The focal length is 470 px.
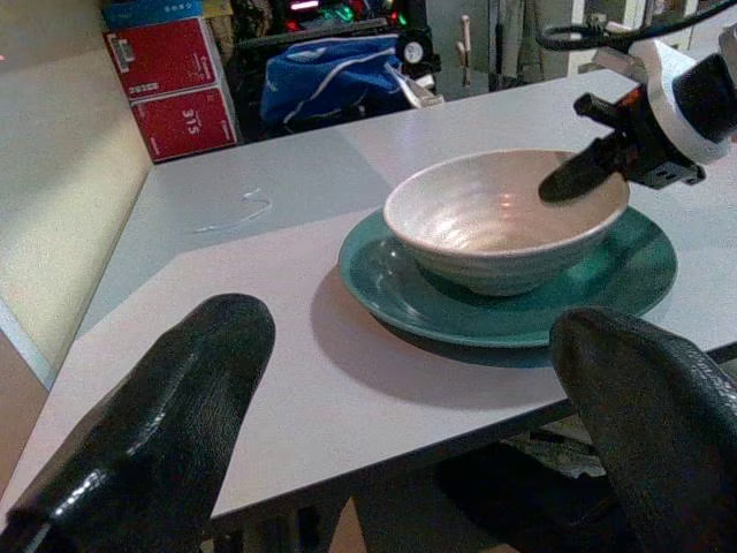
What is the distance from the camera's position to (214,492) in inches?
2.99

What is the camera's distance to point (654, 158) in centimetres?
27.9

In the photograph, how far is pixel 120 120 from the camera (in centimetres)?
72.2

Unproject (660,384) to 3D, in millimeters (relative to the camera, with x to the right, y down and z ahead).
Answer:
(43, 16, 69)

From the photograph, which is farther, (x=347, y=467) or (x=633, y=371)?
(x=347, y=467)

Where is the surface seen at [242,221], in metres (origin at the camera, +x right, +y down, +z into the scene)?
(-0.146, -0.063, 0.529)

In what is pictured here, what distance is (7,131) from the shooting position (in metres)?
0.400

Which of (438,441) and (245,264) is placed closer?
(438,441)

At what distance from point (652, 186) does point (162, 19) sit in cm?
79.7

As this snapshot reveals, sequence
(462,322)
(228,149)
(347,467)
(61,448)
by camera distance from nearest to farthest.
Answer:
(61,448) < (347,467) < (462,322) < (228,149)

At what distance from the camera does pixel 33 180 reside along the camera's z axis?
16.57 inches

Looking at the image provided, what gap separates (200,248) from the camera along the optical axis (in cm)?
48.7

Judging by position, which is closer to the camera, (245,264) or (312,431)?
(312,431)

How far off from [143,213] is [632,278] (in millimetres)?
563

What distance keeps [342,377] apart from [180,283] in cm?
21.7

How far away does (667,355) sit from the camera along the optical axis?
0.232 ft

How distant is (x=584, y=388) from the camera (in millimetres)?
90

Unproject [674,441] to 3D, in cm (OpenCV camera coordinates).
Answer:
(4.3, 2.3, 6.5)

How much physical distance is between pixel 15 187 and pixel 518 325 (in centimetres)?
41.8

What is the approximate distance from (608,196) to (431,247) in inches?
5.04

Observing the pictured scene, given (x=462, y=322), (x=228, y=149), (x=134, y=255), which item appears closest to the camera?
(x=462, y=322)

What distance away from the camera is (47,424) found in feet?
0.968

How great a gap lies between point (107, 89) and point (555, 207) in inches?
26.89
